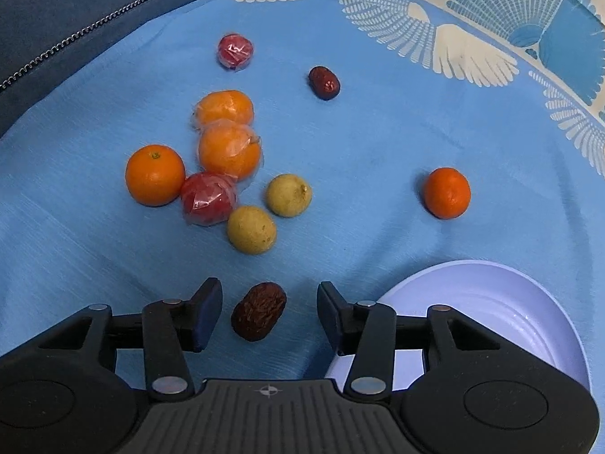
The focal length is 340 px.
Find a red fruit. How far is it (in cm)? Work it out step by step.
Location: (209, 196)
Edge pixels: (182, 203), (236, 192)
Apparent span = √((236 − 182)² + (203 − 192)²) = 55 px
True span ≈ 3.2 cm
Distance = focal length × true span ÷ apparent span = 340 × 3.2 ÷ 55 = 19.8 cm
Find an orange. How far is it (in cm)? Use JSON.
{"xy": [156, 170], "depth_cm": 18.7}
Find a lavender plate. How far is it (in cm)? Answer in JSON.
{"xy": [494, 293], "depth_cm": 17.2}
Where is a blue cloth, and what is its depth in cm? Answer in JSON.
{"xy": [46, 234], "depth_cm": 18.1}
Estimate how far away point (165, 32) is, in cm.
31.0
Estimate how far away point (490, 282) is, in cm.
17.1
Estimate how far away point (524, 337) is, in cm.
16.2
